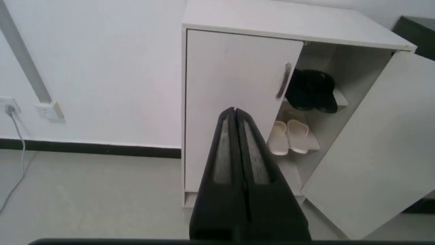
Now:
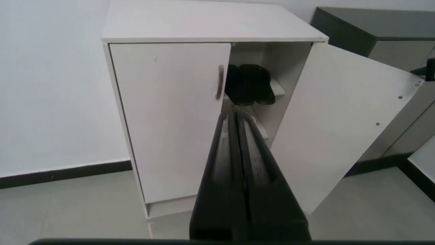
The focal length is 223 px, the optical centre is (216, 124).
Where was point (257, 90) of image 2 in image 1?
[318, 97]
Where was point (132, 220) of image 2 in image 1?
[169, 205]
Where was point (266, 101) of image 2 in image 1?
[326, 109]
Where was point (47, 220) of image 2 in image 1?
[98, 187]
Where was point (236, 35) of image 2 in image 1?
[310, 34]
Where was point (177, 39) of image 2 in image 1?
[251, 32]
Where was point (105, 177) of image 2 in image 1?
[151, 160]
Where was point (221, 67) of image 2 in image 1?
[288, 65]
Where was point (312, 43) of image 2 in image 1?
[393, 52]
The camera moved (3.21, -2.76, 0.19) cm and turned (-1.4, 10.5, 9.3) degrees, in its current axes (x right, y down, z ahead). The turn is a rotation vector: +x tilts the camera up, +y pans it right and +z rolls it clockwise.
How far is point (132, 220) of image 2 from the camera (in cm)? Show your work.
In image 1: (169, 205)
Lens distortion: small
Corrected for the turn = (169, 205) rotated by (1.4, -10.5, -9.3) degrees = (139, 213)
Disparity in x = 139 - 132 = 7 px, too small to triangulate
Depth ≈ 87.8 cm
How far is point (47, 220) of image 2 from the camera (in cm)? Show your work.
In image 1: (98, 187)
Lens distortion: small
Corrected for the turn = (98, 187) rotated by (1.4, -10.5, -9.3) degrees = (54, 212)
Disparity in y = 212 - 220 = -8 px, too small to triangulate
Depth ≈ 84.4 cm
